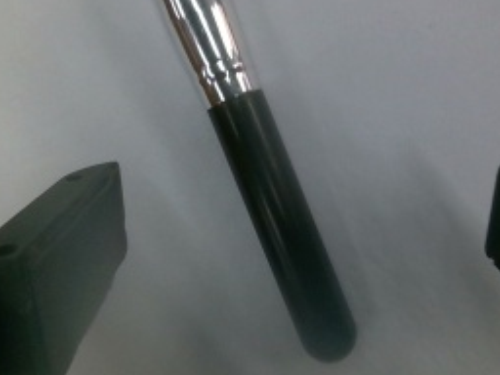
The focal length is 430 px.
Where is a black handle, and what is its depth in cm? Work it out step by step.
Position in the image: (243, 120)
Edge pixels: (234, 98), (337, 358)
Size in pixels = sqrt((337 - 234)**2 + (358 - 98)**2) = 280 px
Actual size ~ 8.0 cm
Depth = focal length * actual size / size in pixels = 430 * 8.0 / 280 = 12.3 cm
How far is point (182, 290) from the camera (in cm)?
13.6
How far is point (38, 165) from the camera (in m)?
0.14
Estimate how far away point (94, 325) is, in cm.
13.9
